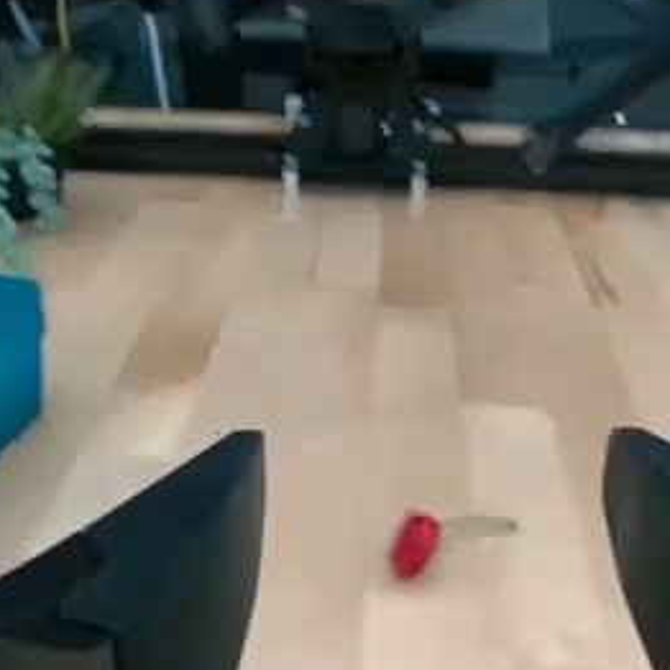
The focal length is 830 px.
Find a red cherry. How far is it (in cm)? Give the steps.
Location: (420, 535)
Edges: (405, 578), (426, 515)
Size in the image = sqrt((426 - 405)**2 + (578 - 515)**2) = 66 px
Real size ~ 2.6 cm
Distance = focal length * real size / size in the image = 830 * 2.6 / 66 = 32.7 cm
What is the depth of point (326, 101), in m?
0.704
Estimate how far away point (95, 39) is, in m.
0.997
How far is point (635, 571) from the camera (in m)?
0.094
